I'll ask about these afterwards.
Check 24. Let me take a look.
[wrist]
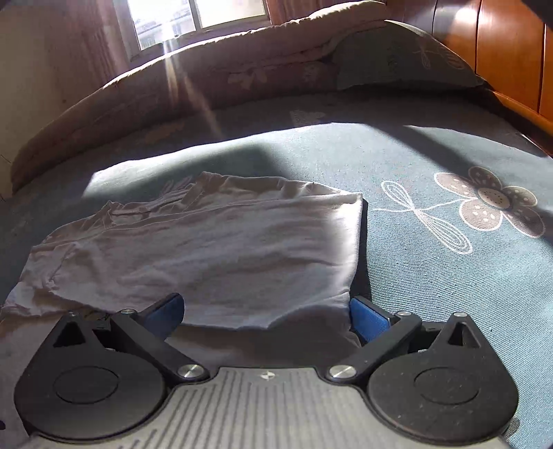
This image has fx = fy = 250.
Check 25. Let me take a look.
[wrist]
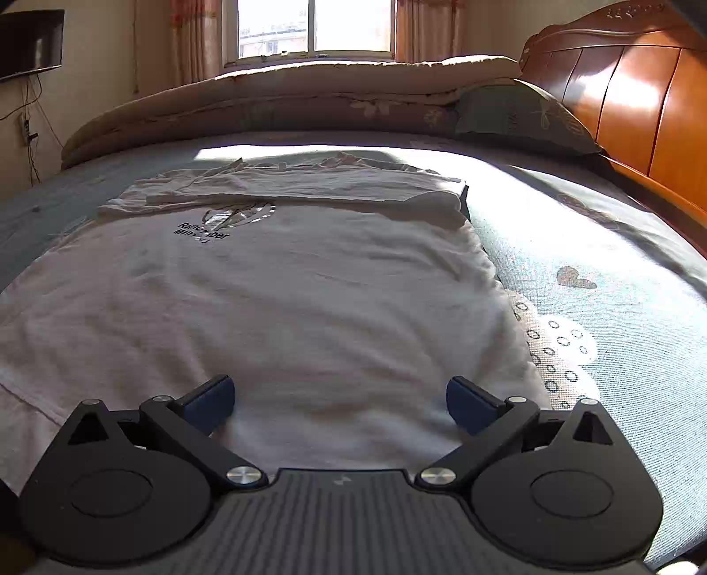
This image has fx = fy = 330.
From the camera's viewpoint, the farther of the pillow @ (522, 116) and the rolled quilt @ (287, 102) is the rolled quilt.
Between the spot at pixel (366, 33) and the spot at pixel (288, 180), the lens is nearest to the spot at pixel (288, 180).
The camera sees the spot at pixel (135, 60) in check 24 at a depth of 178 cm.
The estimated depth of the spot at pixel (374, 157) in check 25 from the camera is 52 cm.
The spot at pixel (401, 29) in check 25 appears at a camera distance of 169 cm.
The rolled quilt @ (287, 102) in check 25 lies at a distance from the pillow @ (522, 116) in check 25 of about 68 cm.
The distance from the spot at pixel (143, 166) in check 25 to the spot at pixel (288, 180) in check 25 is 46 cm.
